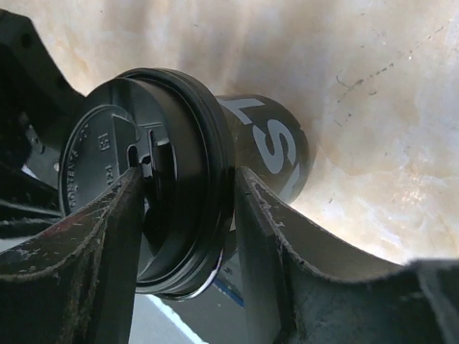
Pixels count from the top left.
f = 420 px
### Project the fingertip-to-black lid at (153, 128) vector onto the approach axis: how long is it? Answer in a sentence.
To be level with the black lid, the gripper must still advance 1.0cm.

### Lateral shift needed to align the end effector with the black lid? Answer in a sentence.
Compared with the fingertips, the black lid sits off to the side by 1.2cm left.

